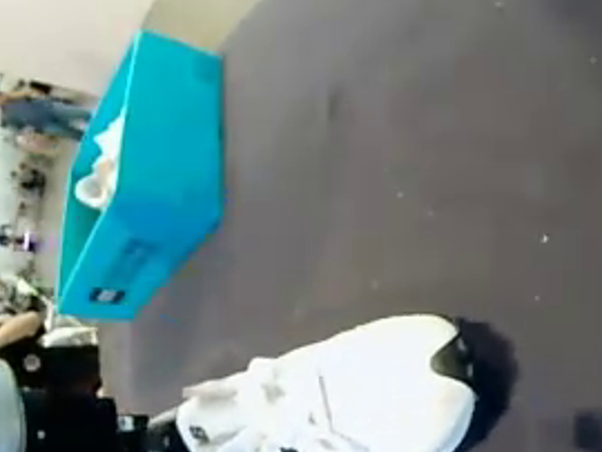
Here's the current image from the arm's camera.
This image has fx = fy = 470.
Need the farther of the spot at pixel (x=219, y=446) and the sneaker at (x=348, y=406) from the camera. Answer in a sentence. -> I think the spot at pixel (x=219, y=446).
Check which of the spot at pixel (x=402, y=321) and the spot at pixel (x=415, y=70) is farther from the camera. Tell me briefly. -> the spot at pixel (x=415, y=70)
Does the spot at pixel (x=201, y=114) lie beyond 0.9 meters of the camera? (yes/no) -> No.
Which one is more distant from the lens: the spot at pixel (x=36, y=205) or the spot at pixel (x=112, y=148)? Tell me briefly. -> The spot at pixel (x=36, y=205), by depth.
